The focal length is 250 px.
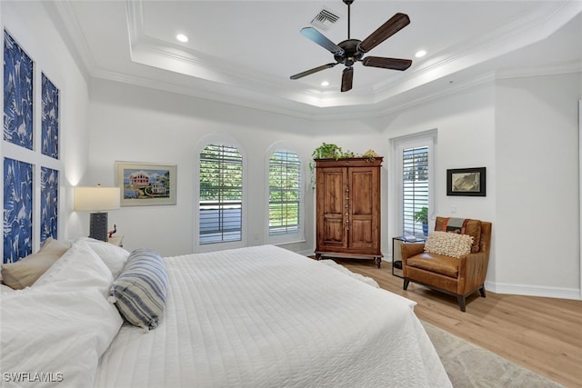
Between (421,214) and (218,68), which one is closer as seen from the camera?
(218,68)

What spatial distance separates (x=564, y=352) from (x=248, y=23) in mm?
4275

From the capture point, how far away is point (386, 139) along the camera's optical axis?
4812 millimetres

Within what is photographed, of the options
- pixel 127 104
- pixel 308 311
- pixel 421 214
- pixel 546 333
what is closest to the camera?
pixel 308 311

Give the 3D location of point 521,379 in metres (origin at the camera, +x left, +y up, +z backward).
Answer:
(-1.63, -1.31, -1.77)

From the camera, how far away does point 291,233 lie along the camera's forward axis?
16.2ft

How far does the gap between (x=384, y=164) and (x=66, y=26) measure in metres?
4.72

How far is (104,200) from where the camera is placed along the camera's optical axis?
2557 millimetres

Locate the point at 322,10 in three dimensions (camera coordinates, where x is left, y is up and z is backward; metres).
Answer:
(-0.32, 1.87, -2.56)

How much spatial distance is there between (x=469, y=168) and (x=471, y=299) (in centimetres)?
176

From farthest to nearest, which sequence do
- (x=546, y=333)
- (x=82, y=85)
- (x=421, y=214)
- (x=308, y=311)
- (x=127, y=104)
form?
(x=421, y=214) > (x=127, y=104) > (x=82, y=85) > (x=546, y=333) > (x=308, y=311)

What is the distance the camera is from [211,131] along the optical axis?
412cm

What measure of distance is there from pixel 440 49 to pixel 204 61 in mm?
3208

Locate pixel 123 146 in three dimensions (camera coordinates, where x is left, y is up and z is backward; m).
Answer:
(2.31, 0.65, -3.46)

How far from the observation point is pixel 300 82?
4277 millimetres

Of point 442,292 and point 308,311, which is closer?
point 308,311

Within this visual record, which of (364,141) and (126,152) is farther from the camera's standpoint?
(364,141)

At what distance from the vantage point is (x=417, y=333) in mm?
1492

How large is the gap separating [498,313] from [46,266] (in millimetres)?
3927

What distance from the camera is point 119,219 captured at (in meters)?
3.44

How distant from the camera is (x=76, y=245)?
4.63ft

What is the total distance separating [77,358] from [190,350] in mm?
364

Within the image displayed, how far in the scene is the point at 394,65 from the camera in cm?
242
